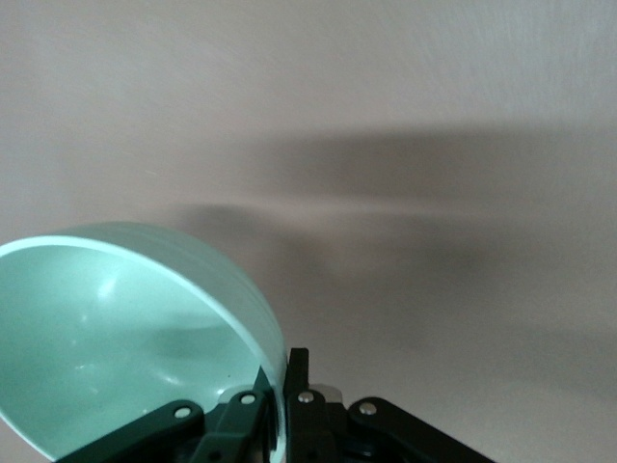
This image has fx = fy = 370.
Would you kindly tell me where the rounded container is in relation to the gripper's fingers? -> The bowl's rim is between the gripper's black fingers.
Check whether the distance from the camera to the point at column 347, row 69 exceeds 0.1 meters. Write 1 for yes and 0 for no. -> 1
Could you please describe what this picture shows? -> A black gripper is holding the rim of a shiny pale mint-green bowl above a plain, light greyish surface with soft shadows on it.
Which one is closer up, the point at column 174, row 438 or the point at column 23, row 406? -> The point at column 174, row 438 is closest.
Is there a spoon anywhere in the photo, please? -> No, there is no spoon in view.
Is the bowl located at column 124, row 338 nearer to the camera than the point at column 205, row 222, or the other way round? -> Closer: the bowl located at column 124, row 338
